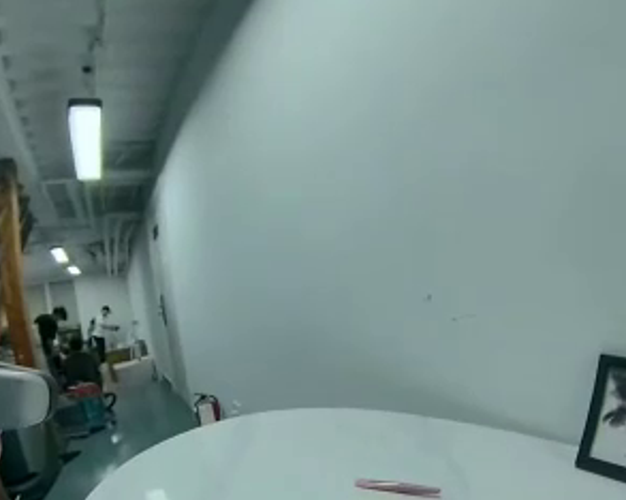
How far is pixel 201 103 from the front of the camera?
184.1 centimetres

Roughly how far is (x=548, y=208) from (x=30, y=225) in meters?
4.68

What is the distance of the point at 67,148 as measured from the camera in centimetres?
279.9

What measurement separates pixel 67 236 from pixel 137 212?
108.1cm

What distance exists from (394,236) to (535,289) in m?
0.31

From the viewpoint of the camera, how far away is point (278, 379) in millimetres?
1132

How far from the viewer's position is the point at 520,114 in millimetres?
478

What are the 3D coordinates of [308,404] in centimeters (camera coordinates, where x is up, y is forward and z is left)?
(-49.6, 96.5, 1.4)

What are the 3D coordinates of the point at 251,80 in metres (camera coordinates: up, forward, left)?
(0.675, 1.290, 0.234)

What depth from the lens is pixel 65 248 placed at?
397.6 centimetres

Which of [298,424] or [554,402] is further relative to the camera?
[298,424]

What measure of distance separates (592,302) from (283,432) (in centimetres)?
54.6

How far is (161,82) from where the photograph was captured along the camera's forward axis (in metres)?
2.36

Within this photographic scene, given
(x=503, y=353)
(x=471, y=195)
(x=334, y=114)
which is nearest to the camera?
(x=503, y=353)

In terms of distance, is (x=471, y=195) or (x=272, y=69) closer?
(x=471, y=195)

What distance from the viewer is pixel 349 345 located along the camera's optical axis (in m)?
0.80

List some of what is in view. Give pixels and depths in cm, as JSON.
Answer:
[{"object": "pink pen", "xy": [398, 488], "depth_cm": 31.1}]

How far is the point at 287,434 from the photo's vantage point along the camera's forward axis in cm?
51.2
